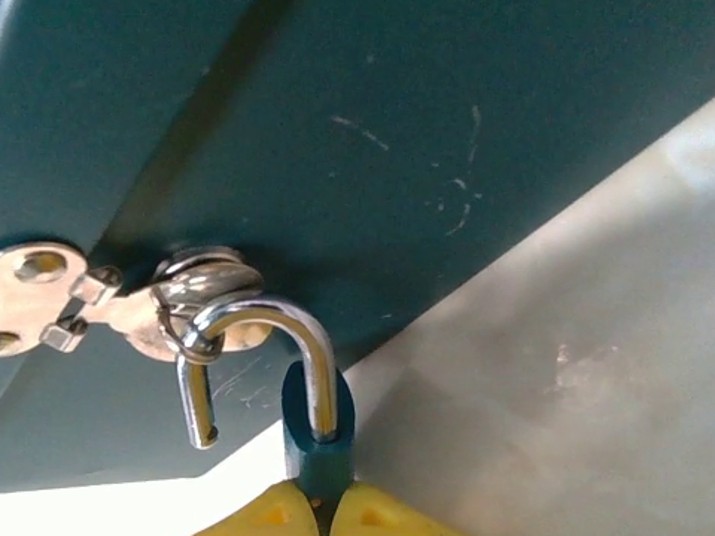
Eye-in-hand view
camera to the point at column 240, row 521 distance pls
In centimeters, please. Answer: 7.7
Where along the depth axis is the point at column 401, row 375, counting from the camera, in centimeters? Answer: 10.5
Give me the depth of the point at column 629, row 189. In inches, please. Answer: 3.2
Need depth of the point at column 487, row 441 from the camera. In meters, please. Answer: 0.091
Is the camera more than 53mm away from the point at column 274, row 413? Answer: yes
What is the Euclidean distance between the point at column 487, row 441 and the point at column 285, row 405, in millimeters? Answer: 33
